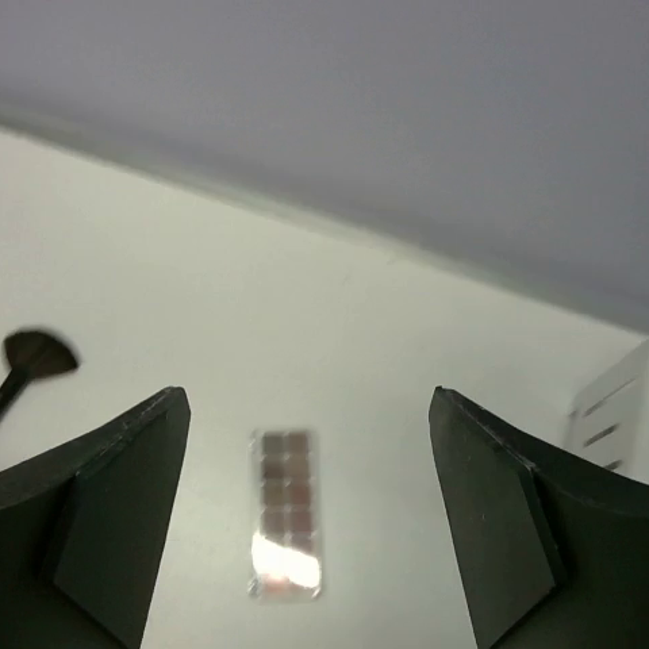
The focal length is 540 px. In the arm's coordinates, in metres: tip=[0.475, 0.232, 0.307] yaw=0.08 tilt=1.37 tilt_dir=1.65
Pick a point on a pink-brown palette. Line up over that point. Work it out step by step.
Pink-brown palette: pixel (287, 521)
Spot straight below the gripper: (311, 540)
Offset right in the picture ≈ -0.019 m
Offset up in the picture ≈ 0.014 m
Picture right, in the arm's axes = (cos(yaw), sin(yaw)) = (cos(0.08), sin(0.08)) = (0.997, 0.080)
Picture up, in the arm's axes = (-sin(yaw), cos(yaw)) = (-0.080, 0.997)
Move = offset right × picture right + offset up × picture up = -0.019 × (0.997, 0.080) + 0.014 × (-0.080, 0.997) = (-0.020, 0.012) m
New position = tip + move = (0.475, 0.232) + (-0.020, 0.012) = (0.455, 0.244) m
Distance to move = √((-0.020)² + 0.012²) = 0.023 m
Lined up before the move (within 0.02 m)? 0.023 ≥ 0.02, so no
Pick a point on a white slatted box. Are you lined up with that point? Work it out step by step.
White slatted box: pixel (630, 406)
Spot straight below the gripper: (311, 540)
Offset right in the picture ≈ 0.209 m
Offset up in the picture ≈ 0.066 m
Picture right, in the arm's axes = (cos(yaw), sin(yaw)) = (cos(0.08), sin(0.08)) = (0.997, 0.080)
Picture up, in the arm's axes = (-sin(yaw), cos(yaw)) = (-0.080, 0.997)
Move = offset right × picture right + offset up × picture up = 0.209 × (0.997, 0.080) + 0.066 × (-0.080, 0.997) = (0.203, 0.083) m
New position = tip + move = (0.475, 0.232) + (0.203, 0.083) = (0.678, 0.315) m
Distance to move = √(0.203² + 0.083²) = 0.219 m
Lined up (within 0.02 m)? 0.219 ≥ 0.02, so no
